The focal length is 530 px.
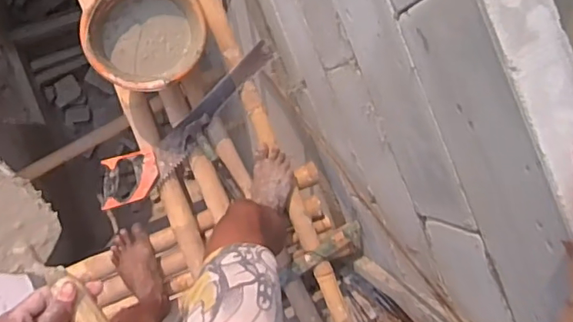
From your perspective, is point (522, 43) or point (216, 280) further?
point (216, 280)

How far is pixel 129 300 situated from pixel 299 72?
68.7cm

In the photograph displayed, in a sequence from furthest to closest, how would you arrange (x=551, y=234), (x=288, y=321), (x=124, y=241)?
(x=288, y=321)
(x=124, y=241)
(x=551, y=234)

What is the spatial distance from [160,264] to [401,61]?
2.737 ft

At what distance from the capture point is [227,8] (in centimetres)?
181.8

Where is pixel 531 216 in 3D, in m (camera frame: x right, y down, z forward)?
(0.280, 0.062, 0.627)

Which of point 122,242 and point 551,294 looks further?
point 122,242

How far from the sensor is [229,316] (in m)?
0.666

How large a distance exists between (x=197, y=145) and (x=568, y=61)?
2.841 feet

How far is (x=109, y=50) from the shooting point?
3.739ft

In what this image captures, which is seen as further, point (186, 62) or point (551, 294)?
point (186, 62)

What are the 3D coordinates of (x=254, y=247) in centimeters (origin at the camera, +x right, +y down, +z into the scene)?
(-4.5, 12.2, 76.1)

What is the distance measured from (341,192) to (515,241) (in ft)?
2.408

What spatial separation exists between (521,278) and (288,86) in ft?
2.967

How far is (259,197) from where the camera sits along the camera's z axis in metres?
1.246

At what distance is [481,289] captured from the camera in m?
0.826

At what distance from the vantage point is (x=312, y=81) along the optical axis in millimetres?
1249

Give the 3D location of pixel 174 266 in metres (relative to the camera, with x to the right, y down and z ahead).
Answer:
(-0.276, 0.258, 1.324)

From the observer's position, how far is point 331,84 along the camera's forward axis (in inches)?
43.80

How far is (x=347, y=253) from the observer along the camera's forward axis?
143.8cm

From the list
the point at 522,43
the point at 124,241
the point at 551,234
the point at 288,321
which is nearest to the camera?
the point at 522,43

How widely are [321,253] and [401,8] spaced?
752 mm

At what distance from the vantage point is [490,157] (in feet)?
2.166
